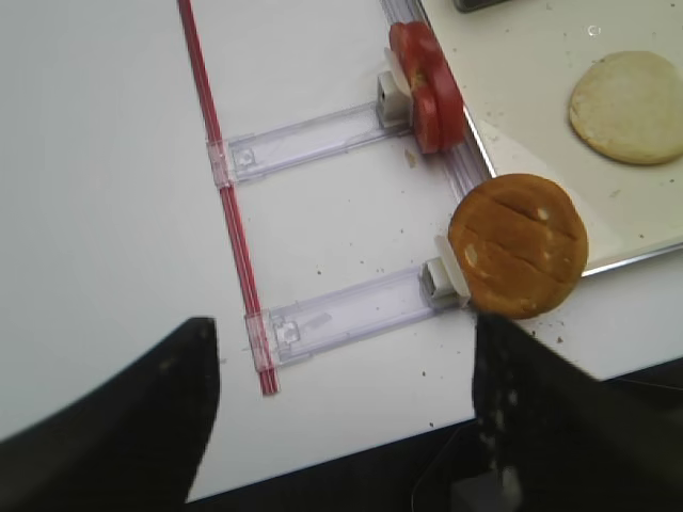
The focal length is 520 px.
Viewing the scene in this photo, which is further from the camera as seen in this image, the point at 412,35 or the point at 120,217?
the point at 120,217

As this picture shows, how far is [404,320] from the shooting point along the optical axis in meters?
0.346

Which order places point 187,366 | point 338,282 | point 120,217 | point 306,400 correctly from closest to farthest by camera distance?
point 187,366 → point 306,400 → point 338,282 → point 120,217

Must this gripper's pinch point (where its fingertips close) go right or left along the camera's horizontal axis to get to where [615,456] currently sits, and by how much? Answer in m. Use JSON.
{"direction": "right", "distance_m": 0.032}

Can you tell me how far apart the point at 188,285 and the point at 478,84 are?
263mm

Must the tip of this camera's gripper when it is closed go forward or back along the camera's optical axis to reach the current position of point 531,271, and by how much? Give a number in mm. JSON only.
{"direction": "forward", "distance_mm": 176}

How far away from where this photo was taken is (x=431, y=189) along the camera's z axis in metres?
0.379

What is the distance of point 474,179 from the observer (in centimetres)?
37.4

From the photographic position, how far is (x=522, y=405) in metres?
0.092

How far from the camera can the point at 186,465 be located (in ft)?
0.325

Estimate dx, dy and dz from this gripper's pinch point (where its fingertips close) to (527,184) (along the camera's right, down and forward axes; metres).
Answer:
(0.107, -0.055, 0.185)

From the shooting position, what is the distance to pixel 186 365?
9.8cm

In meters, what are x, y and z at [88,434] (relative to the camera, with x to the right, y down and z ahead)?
(-0.034, 0.027, 0.071)

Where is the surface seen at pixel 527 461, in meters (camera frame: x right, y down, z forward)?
(0.032, 0.039, 0.090)

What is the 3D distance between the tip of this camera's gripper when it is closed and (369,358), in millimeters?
229

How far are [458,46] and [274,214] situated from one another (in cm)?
19.8

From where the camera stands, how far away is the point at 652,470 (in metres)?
0.059

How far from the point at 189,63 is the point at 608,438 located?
0.433 meters

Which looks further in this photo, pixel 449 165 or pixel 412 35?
pixel 449 165

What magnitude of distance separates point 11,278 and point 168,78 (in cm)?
19.4

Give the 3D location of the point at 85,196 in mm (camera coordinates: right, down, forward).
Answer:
(-195, -26, 401)

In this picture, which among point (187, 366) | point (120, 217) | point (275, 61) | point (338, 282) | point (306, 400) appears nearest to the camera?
point (187, 366)

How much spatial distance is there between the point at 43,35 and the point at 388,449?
0.440m

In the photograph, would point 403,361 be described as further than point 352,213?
No

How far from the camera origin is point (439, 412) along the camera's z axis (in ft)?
1.077

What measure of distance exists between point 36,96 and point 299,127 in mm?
224

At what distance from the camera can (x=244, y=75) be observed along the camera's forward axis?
42.6cm
